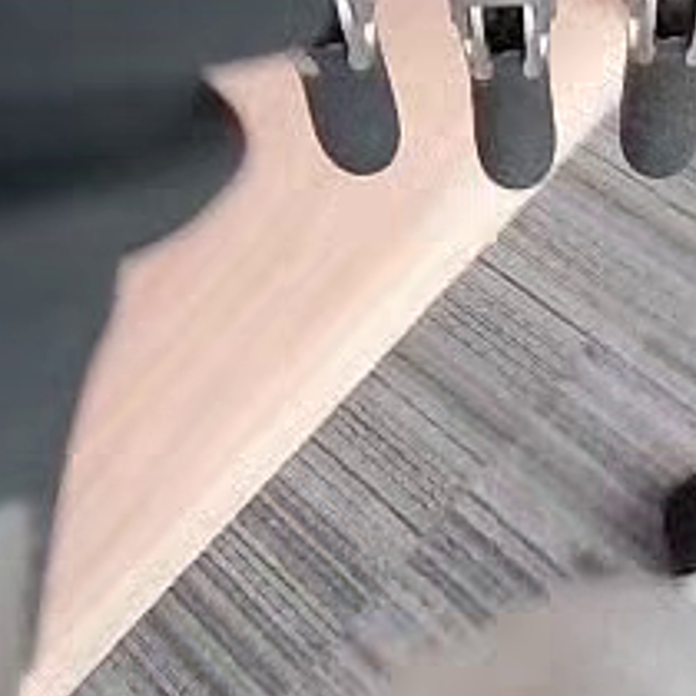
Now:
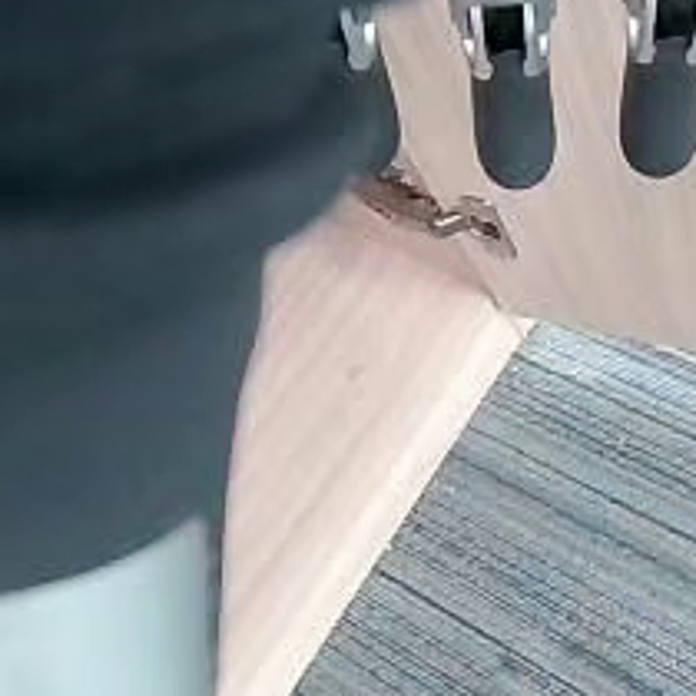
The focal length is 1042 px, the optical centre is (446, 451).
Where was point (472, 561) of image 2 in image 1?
[569, 263]
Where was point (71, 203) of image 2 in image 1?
on the gripper
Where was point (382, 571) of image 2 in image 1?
[484, 261]
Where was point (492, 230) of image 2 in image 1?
out of view
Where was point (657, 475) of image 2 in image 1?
out of view
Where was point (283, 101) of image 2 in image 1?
on the gripper
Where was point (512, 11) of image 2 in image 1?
on the gripper
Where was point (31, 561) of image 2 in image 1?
on the gripper
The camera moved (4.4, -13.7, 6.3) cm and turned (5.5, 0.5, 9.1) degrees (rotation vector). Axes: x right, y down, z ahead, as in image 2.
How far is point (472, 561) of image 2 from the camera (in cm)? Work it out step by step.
Match in image 1: (569, 263)
Lens distortion: small
Corrected for the turn = (569, 263) rotated by (-5.5, -0.5, -9.1) degrees = (535, 349)
Parallax in y = 349 - 561 = -212 px
Pixels from centre = 349 - 451 = -102 px
Depth = (focal length * move down - pixels from centre * move ahead) / parallax = (1042 * (-13.7) - (-102) * 6.3) / (-212) = (-14275.4 - (-642.6)) / (-212) = -13632.8 / (-212) = 64.3 cm
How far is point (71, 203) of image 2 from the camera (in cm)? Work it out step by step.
Match in image 1: it moves with the camera, so can't triangulate
Depth by eye ~ 5.2 cm
